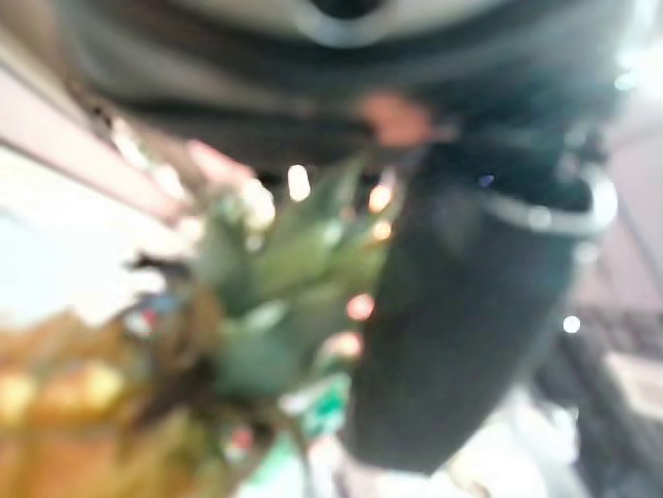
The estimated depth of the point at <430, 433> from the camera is 6.0 centimetres.
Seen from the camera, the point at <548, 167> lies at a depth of 5.0 centimetres.
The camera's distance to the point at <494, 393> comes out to 5.3 centimetres.
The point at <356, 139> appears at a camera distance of 5.9 centimetres.
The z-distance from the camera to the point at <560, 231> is 4.4 centimetres.
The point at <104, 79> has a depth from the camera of 5.1 centimetres.
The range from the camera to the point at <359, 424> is 6.7 centimetres.
